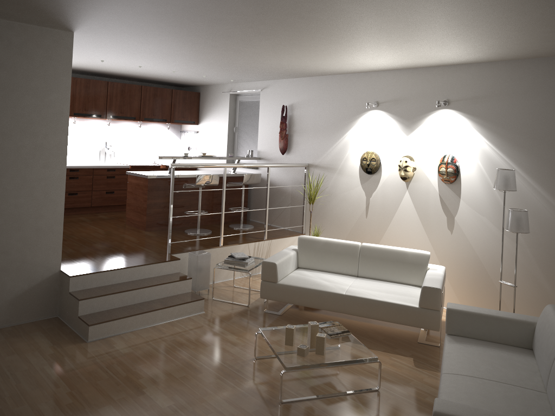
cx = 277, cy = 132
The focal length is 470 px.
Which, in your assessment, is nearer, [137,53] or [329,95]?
[137,53]

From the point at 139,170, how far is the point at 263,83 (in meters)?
2.72

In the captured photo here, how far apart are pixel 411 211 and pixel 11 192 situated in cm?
435

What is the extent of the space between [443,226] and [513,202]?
853 millimetres

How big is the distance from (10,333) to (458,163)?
4.80 metres

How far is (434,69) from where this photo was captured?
223 inches

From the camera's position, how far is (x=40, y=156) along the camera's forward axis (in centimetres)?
453

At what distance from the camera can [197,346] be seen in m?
4.15

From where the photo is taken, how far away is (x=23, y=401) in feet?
10.5

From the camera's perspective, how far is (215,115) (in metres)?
8.87

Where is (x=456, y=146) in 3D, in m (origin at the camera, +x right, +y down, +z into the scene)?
(2.04, 0.16, 5.42)

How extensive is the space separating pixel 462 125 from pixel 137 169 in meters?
5.53

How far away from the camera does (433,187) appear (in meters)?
5.60

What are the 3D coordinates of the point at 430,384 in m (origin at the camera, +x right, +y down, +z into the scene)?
(1.19, 1.96, 3.69)

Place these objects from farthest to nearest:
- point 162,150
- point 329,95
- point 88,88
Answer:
point 162,150 → point 88,88 → point 329,95

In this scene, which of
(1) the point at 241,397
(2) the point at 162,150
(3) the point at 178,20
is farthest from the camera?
(2) the point at 162,150

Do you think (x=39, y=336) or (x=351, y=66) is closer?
(x=39, y=336)

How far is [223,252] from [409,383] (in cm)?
294

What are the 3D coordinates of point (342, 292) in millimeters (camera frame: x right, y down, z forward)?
(636, 1565, 4619)

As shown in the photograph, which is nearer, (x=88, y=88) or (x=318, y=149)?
(x=318, y=149)

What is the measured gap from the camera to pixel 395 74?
6.05m

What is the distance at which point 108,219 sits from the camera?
24.4 ft

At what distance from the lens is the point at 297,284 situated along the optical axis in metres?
4.80
